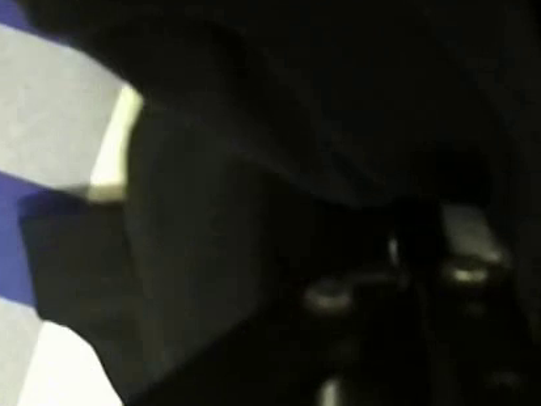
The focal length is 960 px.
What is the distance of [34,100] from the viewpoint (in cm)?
24.4

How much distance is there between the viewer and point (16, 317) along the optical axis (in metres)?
0.281

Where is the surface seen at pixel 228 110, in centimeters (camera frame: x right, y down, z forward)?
(-0.8, -1.9, 19.5)

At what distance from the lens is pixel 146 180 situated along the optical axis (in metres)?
0.234

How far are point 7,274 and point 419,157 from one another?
14.1 centimetres

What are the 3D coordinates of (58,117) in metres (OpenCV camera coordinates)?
(-0.054, -0.022, 0.247)

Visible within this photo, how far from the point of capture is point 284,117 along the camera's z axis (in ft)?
0.633

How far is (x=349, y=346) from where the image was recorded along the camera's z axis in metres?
0.115

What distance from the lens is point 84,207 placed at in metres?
0.259

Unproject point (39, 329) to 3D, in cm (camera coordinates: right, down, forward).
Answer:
(-6.6, 3.6, 28.3)

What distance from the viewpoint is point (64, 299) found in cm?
27.2

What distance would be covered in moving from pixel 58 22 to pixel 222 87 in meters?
0.036

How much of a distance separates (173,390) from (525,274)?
7.4cm

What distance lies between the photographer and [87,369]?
0.291 meters

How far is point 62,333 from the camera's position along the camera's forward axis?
284mm
